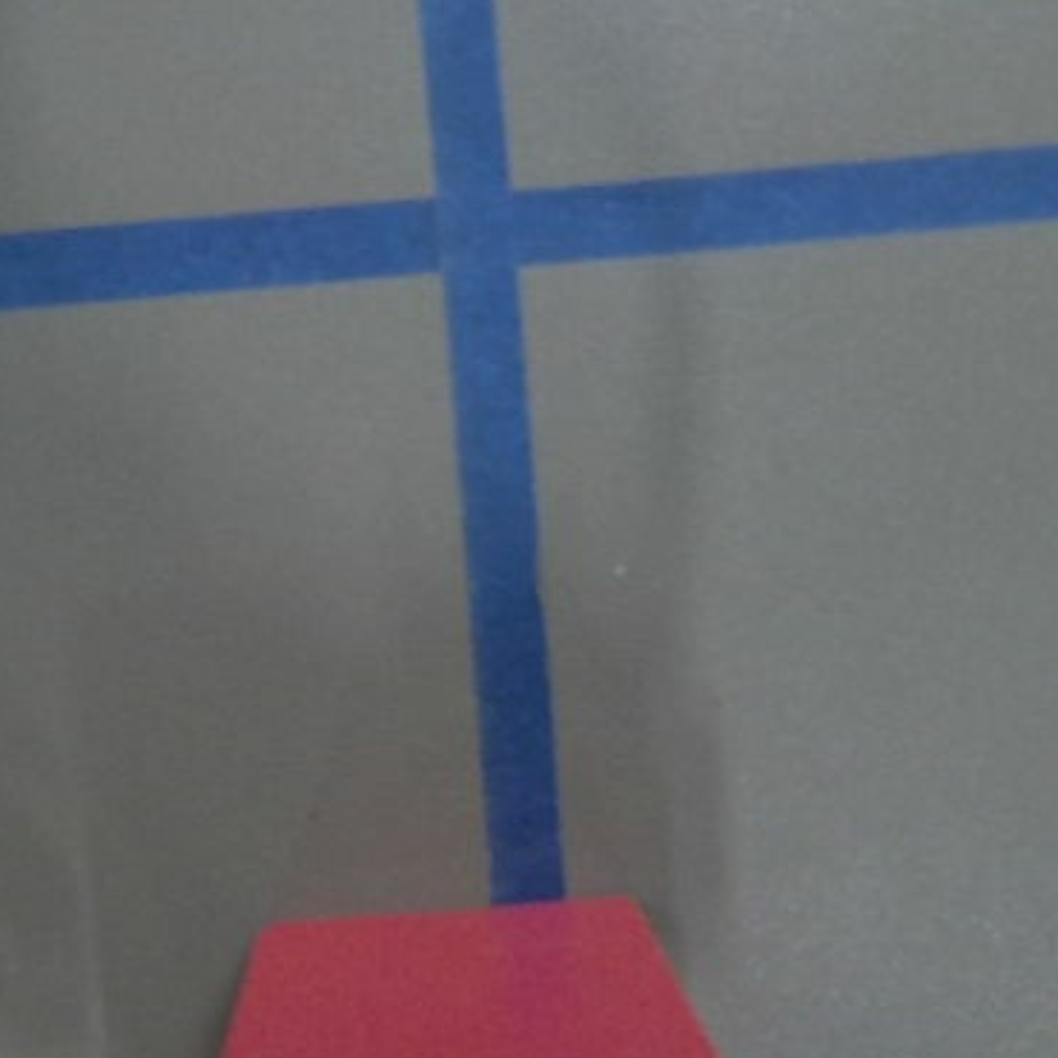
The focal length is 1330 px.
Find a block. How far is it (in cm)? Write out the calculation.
Pixel: (371, 1056)
Edges: (233, 1020), (695, 1020)
Apparent size = 695 - 233 = 462 px
Real size ≈ 5.1 cm
Distance = focal length × real size / apparent size = 1330 × 5.1 / 462 = 14.7 cm
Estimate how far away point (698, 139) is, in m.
0.184
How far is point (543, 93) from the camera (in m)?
0.183
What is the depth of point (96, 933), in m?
0.183
